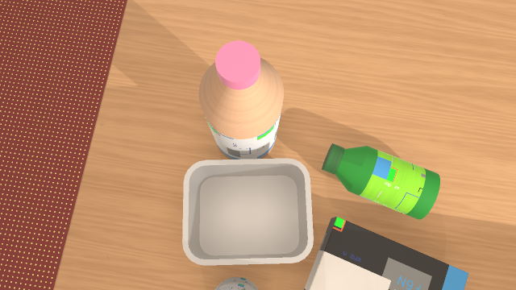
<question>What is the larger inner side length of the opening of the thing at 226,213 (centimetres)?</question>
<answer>10 cm</answer>
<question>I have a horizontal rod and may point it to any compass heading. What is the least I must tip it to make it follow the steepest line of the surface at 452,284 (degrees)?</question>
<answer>0°</answer>
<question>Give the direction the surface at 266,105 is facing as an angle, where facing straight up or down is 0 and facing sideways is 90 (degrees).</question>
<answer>60°</answer>
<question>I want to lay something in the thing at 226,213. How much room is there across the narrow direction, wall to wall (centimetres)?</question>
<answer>8 cm</answer>
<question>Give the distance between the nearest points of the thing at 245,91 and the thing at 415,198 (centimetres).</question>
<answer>6 cm</answer>
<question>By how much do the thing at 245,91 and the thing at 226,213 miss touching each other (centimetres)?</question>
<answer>1 cm</answer>
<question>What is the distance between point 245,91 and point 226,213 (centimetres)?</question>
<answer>18 cm</answer>
